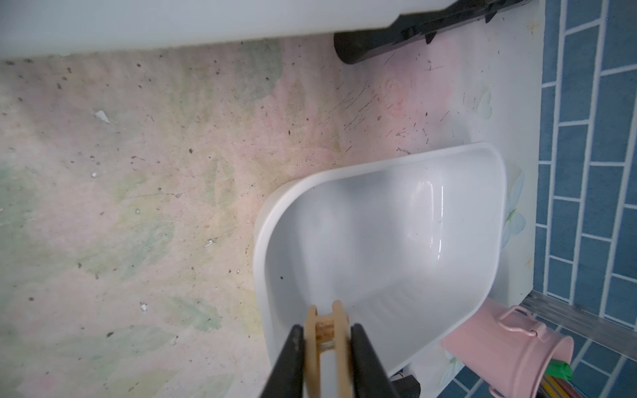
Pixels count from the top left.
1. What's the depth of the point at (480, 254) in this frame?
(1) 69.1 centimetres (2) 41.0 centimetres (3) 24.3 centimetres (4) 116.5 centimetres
3
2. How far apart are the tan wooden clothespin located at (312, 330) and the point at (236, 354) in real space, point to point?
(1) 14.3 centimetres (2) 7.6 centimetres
1
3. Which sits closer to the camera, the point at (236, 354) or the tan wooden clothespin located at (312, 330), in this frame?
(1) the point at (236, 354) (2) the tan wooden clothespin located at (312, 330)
2
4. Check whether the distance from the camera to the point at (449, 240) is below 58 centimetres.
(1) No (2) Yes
2
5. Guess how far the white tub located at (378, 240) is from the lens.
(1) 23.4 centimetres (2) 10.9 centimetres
1
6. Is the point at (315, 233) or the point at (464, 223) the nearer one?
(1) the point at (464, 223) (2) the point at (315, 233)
2
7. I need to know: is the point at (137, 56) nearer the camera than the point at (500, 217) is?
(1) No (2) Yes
2
